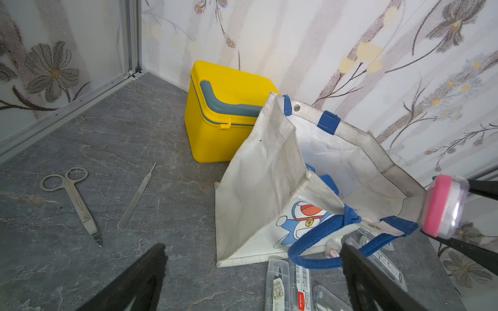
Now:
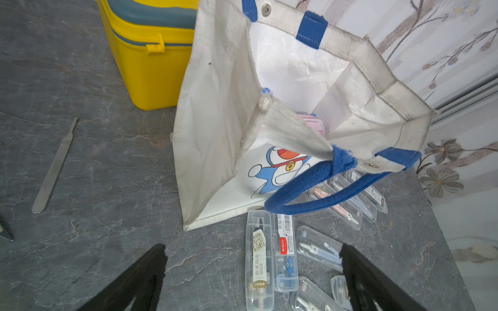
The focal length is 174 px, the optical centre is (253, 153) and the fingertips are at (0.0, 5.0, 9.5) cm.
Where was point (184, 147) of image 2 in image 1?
[225, 195]
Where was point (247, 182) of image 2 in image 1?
[274, 230]
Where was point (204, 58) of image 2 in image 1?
[257, 136]
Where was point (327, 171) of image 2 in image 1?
[341, 221]
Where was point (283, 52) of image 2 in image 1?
[307, 133]
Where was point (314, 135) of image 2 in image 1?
[333, 195]
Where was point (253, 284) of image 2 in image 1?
out of view
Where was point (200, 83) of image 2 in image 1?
[250, 151]
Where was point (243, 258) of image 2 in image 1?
[263, 306]
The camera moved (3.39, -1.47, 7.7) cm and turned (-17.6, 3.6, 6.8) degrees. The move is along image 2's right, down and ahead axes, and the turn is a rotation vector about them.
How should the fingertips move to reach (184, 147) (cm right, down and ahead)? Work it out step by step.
In image 1: (225, 195)
Lens distortion: small
Corrected for the turn = (225, 195) rotated by (17.6, -3.6, -6.8) degrees = (217, 145)
Disparity in x = 217 − 184 = 33 px
Pixels from centre = 217 − 253 = -36 px
Depth = (focal length × move right − pixels from centre × move ahead) / disparity = (174 × 3.39 − (-36) × 7.7) / 33 = (589.86 − (-277.2)) / 33 = 867.06 / 33 = 26.3 cm
Right of the camera = (x − centre x) × depth / focal length = (184 − 253) × 26.3 / 174 = -10.4 cm
Down from the camera = (y − centre y) × depth / focal length = (147 − 153) × 26.3 / 174 = -0.9 cm
From the fingertips = (right, down, depth) − fingertips = (-10.4, -0.9, 26.3) − (0.0, 5.0, 9.5) = (-10.4, -5.9, 16.8) cm
Would the fingertips close on that exact spot? no
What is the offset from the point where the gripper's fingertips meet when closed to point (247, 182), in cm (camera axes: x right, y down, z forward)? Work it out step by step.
In image 1: (274, 230)
Lens distortion: small
Corrected for the turn = (274, 230) rotated by (17.6, -3.6, -6.8) degrees = (267, 170)
Disparity in x = 267 − 247 = 20 px
Pixels from centre = 267 − 253 = 14 px
Depth = (focal length × move right − pixels from centre × move ahead) / disparity = (174 × 3.39 − 14 × 7.7) / 20 = (589.86 − 107.8) / 20 = 482.06 / 20 = 24.1 cm
Right of the camera ≈ -0.8 cm
Down from the camera ≈ 3.8 cm
From the fingertips = (right, down, depth) − fingertips = (-0.8, 3.8, 24.1) − (0.0, 5.0, 9.5) = (-0.8, -1.2, 14.6) cm
Would the fingertips close on that exact spot? no
